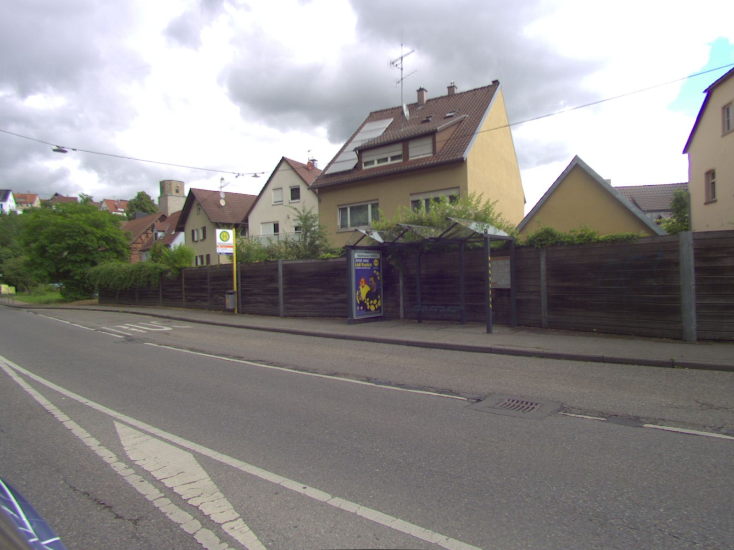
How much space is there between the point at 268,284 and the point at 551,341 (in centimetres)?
1110

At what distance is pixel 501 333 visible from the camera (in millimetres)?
10707

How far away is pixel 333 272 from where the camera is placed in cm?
1569

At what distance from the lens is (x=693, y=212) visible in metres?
25.9

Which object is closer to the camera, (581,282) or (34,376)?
(34,376)

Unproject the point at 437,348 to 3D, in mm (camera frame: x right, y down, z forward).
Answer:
(1507, 1528, 9733)

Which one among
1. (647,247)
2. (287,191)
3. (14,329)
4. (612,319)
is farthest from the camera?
(287,191)

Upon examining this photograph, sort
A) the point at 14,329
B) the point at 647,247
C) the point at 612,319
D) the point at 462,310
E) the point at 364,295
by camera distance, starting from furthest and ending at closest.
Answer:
the point at 14,329 → the point at 364,295 → the point at 462,310 → the point at 612,319 → the point at 647,247

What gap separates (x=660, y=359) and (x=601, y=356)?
0.87 m

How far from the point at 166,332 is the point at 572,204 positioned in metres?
16.5

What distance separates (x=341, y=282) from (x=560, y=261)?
727cm

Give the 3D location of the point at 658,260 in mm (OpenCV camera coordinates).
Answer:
(5851, -281, 9044)

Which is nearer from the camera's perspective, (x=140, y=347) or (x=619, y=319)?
(x=619, y=319)

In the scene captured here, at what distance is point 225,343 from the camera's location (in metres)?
12.1

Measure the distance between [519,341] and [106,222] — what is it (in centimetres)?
3321

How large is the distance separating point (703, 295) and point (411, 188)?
52.1 ft

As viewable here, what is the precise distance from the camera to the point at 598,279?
32.8ft

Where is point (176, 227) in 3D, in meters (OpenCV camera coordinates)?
(-22.24, -5.49, 54.09)

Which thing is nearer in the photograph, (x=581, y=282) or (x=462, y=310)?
(x=581, y=282)

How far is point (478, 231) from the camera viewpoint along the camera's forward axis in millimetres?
12326

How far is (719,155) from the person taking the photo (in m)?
23.1

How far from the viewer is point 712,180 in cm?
2425

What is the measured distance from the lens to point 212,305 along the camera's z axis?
2109cm
